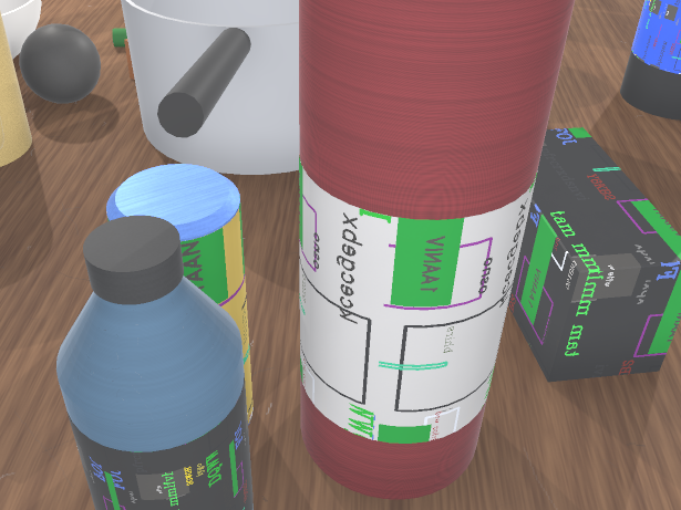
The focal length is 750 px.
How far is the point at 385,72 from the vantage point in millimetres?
218

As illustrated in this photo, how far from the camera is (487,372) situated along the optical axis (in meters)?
0.316

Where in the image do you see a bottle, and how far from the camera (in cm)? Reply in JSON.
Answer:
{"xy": [156, 387], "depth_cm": 23.5}

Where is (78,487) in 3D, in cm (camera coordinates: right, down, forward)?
(-12.1, 10.7, 33.9)

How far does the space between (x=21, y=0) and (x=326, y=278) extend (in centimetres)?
61.0

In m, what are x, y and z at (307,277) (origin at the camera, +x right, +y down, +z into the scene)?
(-0.013, 0.009, 0.295)

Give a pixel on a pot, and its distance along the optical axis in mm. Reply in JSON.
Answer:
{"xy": [256, 92], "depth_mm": 517}

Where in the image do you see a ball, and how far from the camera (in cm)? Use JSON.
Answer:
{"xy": [60, 63], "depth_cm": 60.0}

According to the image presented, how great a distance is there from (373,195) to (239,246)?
0.080 m

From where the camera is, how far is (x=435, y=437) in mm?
318

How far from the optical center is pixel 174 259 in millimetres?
229

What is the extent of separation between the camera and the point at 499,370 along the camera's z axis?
0.407m

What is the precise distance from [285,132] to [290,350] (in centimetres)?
19.1

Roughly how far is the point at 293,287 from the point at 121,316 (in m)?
0.229

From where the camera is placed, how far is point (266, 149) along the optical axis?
54.7 centimetres

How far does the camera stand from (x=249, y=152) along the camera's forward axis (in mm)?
547

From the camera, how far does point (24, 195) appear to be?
0.529 meters
